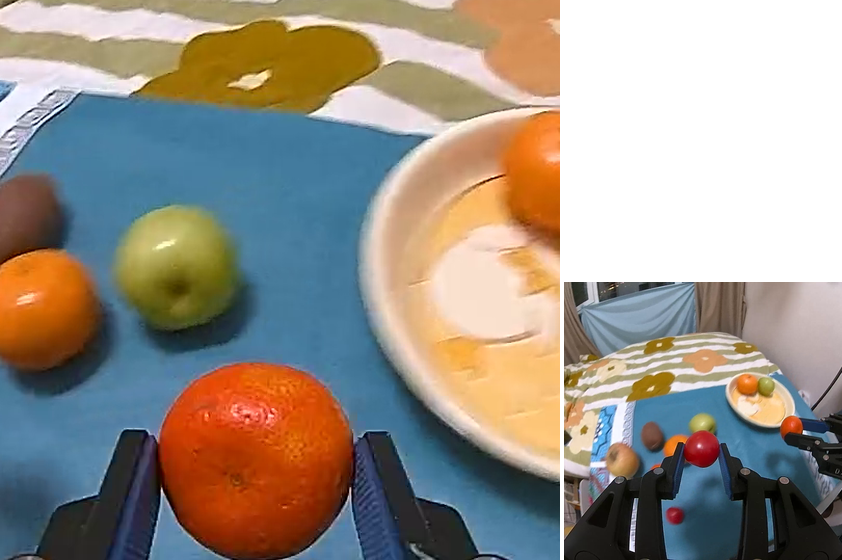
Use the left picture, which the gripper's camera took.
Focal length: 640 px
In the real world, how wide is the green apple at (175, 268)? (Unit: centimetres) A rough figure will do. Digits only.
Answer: 5
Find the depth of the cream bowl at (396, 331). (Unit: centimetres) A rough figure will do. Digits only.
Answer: 23
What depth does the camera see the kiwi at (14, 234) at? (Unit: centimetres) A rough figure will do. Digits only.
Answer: 31
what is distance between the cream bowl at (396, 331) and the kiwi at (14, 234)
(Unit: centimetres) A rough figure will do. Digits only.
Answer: 20
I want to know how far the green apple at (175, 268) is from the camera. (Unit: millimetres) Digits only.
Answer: 261
